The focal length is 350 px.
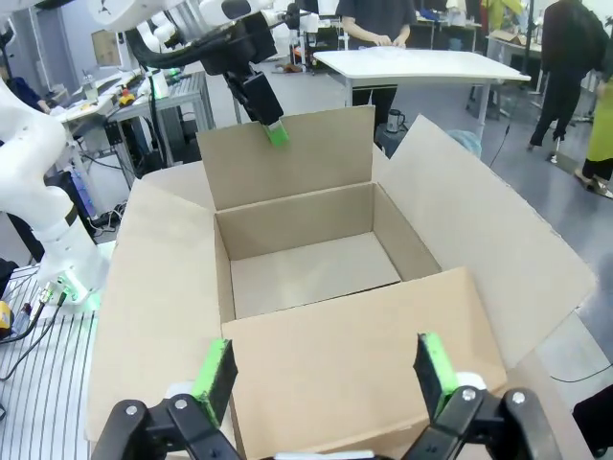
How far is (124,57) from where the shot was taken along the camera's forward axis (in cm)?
210.5

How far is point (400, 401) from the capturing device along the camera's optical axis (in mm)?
263

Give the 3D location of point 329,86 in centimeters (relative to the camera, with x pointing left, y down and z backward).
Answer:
(-25.2, -168.4, -358.1)

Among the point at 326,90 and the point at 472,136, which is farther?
the point at 326,90

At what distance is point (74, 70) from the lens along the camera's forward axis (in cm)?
349.2

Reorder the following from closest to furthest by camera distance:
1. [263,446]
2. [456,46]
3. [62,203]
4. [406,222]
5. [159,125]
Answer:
[263,446]
[406,222]
[62,203]
[159,125]
[456,46]

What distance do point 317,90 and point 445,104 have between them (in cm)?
141.8

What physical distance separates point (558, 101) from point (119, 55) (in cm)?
352.4

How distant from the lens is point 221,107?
3.186 m

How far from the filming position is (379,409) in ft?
0.850

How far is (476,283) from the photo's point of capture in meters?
0.338

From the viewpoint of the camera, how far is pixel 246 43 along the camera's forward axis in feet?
1.169

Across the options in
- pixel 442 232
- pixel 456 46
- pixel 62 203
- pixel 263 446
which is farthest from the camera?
pixel 456 46

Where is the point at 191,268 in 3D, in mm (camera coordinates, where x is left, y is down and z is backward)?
(137, 36, -392)

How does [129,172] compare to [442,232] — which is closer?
[442,232]

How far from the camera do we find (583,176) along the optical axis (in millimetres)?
2133

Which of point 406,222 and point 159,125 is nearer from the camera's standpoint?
point 406,222

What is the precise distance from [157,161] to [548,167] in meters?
3.066

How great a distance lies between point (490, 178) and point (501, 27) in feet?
14.986

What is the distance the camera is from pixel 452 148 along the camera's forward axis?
0.400m

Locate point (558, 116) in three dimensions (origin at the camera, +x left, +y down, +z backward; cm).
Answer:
(-213.9, -103.8, -225.1)

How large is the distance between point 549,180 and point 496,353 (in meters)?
2.644

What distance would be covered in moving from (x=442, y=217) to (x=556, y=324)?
19.6 centimetres
